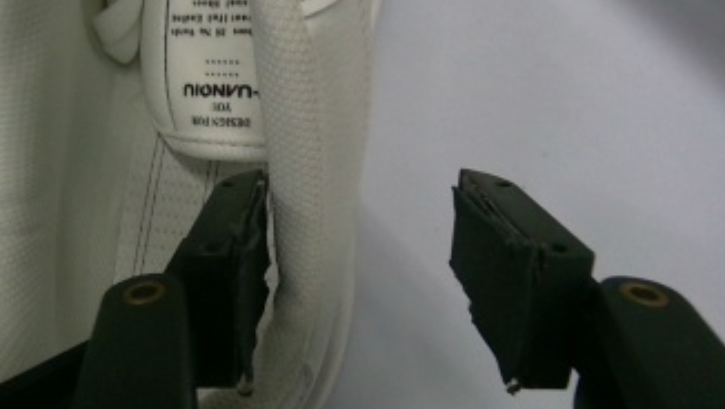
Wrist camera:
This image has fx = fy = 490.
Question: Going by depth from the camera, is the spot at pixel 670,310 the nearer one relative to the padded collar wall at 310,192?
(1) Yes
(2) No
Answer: (1)

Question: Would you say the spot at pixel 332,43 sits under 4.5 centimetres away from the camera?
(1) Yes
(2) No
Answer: (2)

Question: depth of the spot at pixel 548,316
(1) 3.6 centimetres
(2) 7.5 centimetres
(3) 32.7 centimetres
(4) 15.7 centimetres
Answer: (2)

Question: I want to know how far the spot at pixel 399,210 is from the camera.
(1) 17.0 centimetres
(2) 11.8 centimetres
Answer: (1)

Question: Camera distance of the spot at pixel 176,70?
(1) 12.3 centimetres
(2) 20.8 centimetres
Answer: (1)

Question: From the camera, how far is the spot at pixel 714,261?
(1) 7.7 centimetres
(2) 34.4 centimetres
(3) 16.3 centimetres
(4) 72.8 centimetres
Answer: (3)

